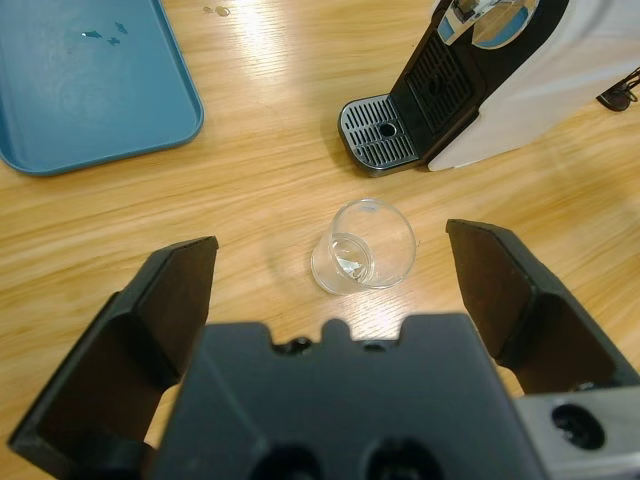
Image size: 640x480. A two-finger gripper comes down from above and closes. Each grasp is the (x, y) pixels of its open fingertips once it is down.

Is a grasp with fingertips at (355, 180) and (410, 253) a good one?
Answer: No

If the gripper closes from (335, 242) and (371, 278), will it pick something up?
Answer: No

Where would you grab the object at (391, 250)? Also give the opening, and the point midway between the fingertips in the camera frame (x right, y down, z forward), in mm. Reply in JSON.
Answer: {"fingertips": [[346, 201], [391, 290]], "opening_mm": 85, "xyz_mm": [36, -12, 253]}

